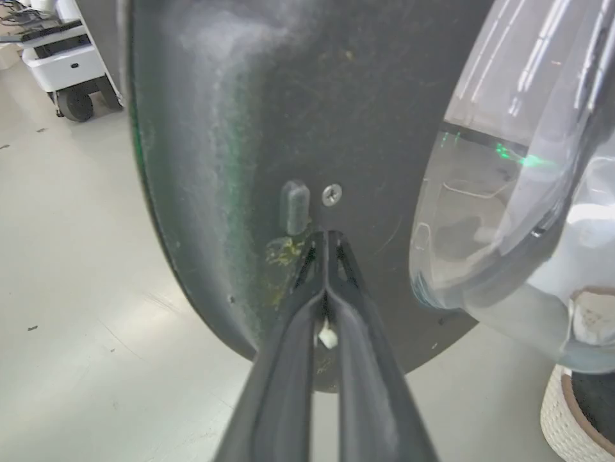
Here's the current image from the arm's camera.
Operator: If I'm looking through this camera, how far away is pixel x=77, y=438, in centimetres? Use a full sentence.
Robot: Pixel x=77, y=438 is at a depth of 58 centimetres.
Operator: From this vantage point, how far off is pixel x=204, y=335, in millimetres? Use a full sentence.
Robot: The estimated depth of pixel x=204, y=335 from the camera is 696 millimetres.
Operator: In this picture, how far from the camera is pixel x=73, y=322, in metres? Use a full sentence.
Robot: The distance between the lens and pixel x=73, y=322 is 0.78 metres.
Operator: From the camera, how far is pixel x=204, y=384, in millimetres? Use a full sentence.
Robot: Pixel x=204, y=384 sits 622 millimetres from the camera.
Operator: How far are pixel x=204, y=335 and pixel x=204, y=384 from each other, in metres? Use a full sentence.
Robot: Pixel x=204, y=335 and pixel x=204, y=384 sit about 0.10 metres from each other.
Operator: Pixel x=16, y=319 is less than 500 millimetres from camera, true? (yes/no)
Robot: no
